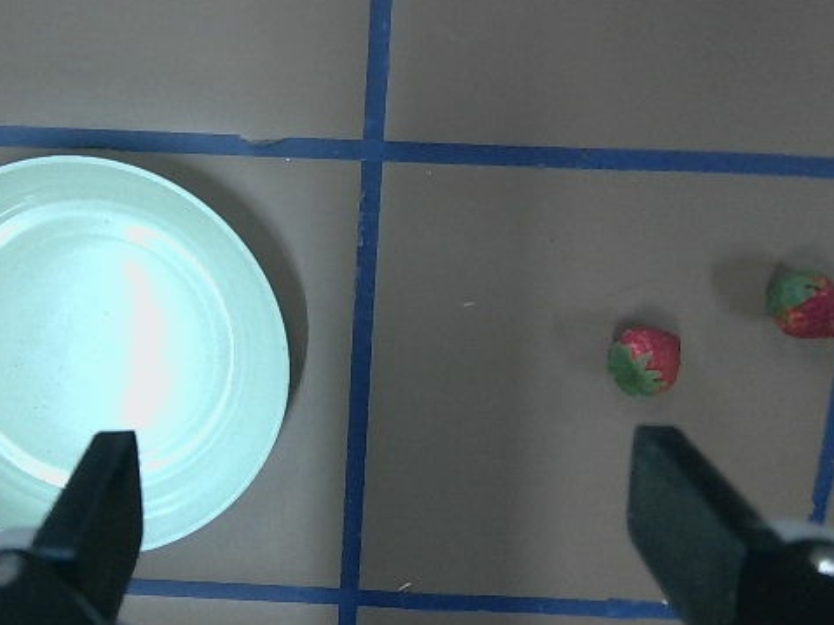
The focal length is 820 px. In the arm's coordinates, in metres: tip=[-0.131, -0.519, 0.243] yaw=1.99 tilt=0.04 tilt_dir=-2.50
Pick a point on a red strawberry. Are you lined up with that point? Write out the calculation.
Red strawberry: at (808, 306)
Where the gripper would land: (363, 246)
Gap right in the image ≈ 0.203 m
Gap up in the image ≈ -0.027 m
Image right, in the arm's axes = (cos(yaw), sin(yaw)) = (cos(1.99), sin(1.99)) = (-0.407, 0.913)
Image up, in the arm's axes = (-sin(yaw), cos(yaw)) = (-0.913, -0.407)
Move = gap right × image right + gap up × image up = 0.203 × (-0.407, 0.913) + (-0.027) × (-0.913, -0.407) = (-0.058, 0.196) m
New position = tip + move = (-0.131, -0.519) + (-0.058, 0.196) = (-0.189, -0.323) m
Length of the move = √((-0.058)² + 0.196²) = 0.204 m
Lined up (within 0.02 m)? 0.204 ≥ 0.02, so no
